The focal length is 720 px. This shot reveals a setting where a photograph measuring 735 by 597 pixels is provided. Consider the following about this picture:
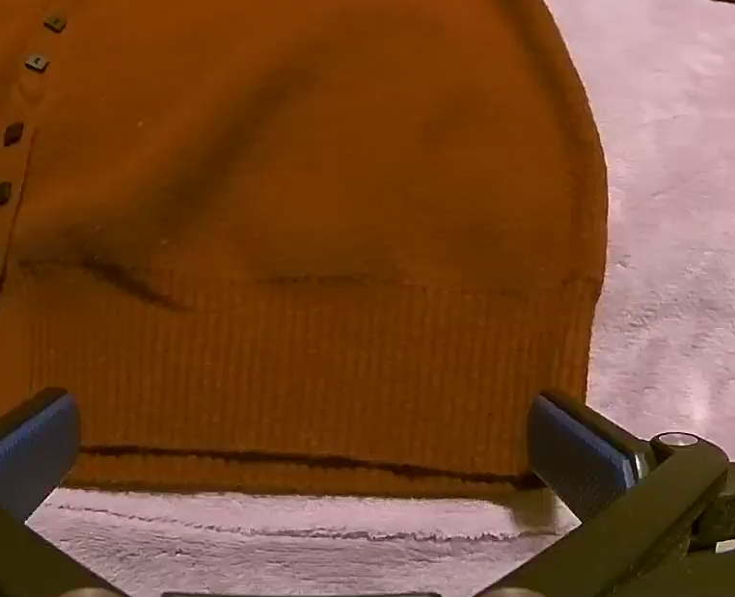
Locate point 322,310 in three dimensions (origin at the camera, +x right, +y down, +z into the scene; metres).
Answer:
(-0.018, 0.005, 0.284)

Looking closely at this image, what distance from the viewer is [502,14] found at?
37.4 cm

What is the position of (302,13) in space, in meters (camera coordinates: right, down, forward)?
(-0.034, -0.153, 0.364)

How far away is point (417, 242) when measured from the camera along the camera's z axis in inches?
11.86

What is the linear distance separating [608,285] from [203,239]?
0.573ft

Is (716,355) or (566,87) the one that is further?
(566,87)

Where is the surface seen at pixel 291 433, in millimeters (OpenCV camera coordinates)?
(-27, 49, 254)

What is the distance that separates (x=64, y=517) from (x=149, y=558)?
35 millimetres

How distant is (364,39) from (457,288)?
149 millimetres

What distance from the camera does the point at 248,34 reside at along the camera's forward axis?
0.35 m

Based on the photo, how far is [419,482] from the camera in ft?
0.82

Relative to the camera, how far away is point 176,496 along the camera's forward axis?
0.24 m

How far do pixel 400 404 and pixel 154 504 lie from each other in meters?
0.10

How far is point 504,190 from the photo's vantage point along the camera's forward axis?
31.6cm

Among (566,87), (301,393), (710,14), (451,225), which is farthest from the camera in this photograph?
(710,14)

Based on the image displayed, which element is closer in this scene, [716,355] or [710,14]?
[716,355]

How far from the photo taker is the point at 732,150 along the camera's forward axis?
346 mm

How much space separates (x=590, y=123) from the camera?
1.112ft

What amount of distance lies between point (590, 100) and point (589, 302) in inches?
5.02

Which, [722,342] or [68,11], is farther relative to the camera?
[68,11]

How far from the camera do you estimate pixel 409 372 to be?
0.27 m

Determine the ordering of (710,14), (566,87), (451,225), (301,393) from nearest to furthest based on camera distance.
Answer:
(301,393) → (451,225) → (566,87) → (710,14)

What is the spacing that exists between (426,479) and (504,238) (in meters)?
0.11
